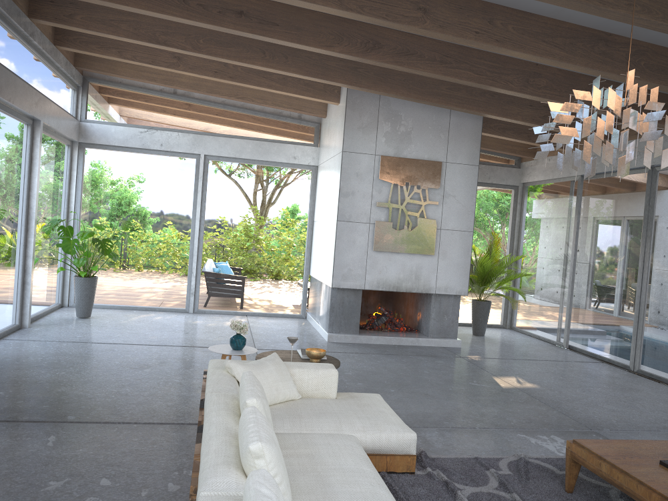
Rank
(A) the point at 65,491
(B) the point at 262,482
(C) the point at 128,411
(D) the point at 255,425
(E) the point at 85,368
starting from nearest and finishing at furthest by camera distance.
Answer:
(B) the point at 262,482
(D) the point at 255,425
(A) the point at 65,491
(C) the point at 128,411
(E) the point at 85,368

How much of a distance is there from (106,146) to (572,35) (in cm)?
722

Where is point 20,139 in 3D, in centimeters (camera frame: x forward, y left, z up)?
(724, 383, 136)

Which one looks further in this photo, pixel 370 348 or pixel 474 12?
pixel 370 348

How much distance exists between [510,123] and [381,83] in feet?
8.59

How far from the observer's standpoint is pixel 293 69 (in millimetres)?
7471

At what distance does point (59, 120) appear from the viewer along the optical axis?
8.38 metres

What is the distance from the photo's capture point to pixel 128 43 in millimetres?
8109

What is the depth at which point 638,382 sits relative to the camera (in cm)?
725

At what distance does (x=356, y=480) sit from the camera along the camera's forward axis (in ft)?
9.66

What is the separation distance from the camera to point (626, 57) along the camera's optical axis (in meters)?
5.74

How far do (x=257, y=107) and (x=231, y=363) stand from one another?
6900 mm

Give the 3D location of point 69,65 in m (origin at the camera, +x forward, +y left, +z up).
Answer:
(8.73, 3.89, 2.73)

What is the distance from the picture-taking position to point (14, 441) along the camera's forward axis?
154 inches

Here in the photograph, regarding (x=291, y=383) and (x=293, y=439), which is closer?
(x=293, y=439)

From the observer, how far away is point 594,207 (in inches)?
355

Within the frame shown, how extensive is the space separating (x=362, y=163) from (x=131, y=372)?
4204 mm

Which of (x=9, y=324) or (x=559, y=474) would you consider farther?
(x=9, y=324)

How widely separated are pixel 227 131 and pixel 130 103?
5.30 ft

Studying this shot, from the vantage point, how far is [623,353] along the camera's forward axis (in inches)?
320

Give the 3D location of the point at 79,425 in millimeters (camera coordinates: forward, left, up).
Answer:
(4303, 1848, -1271)

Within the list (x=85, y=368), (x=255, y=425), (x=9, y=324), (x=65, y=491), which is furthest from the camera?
(x=9, y=324)

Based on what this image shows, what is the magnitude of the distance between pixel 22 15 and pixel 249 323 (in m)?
5.15
